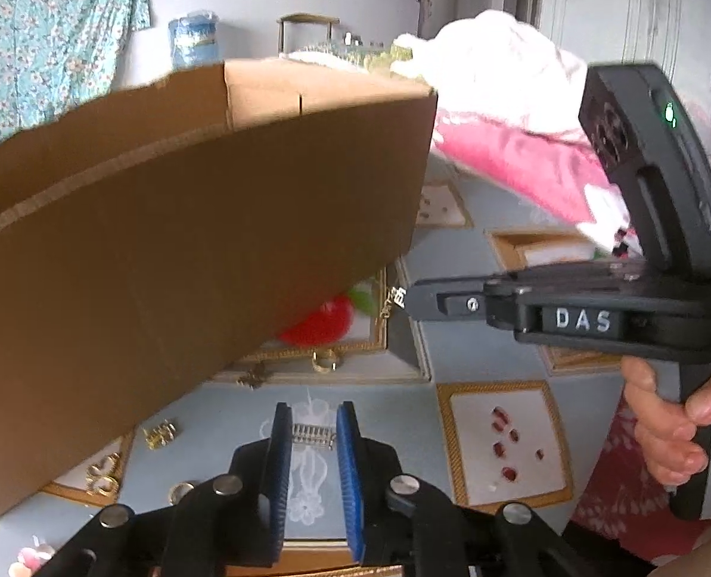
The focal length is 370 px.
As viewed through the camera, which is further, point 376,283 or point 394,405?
point 376,283

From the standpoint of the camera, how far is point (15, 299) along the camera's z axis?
0.07m

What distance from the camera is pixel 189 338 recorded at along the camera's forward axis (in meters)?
0.14

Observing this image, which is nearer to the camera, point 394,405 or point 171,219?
point 171,219

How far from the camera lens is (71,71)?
3.807ft

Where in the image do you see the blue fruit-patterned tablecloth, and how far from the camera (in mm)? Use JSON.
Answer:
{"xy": [499, 440], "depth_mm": 151}

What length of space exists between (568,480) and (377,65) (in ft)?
2.38

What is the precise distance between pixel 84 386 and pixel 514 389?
19.5 cm

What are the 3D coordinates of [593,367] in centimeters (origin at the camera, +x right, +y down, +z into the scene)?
(15.1, 4.4, 19.1)

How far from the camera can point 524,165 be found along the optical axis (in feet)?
1.22

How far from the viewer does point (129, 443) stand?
12.9 cm

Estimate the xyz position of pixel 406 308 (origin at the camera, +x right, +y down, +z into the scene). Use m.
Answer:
(0.026, 0.010, 0.186)

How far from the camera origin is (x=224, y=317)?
0.14 metres

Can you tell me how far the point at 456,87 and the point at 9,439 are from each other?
63.6 centimetres

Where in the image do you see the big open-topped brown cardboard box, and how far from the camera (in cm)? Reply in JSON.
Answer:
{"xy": [130, 260], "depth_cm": 9.6}

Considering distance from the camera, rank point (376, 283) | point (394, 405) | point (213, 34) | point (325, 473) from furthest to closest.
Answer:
point (213, 34)
point (376, 283)
point (394, 405)
point (325, 473)

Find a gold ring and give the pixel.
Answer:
[325, 359]

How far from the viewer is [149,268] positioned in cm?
10.4

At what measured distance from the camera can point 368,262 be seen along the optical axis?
21.8 centimetres

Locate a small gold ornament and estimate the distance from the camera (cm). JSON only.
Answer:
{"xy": [252, 376], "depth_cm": 16.6}

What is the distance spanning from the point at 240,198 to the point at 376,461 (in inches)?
3.69
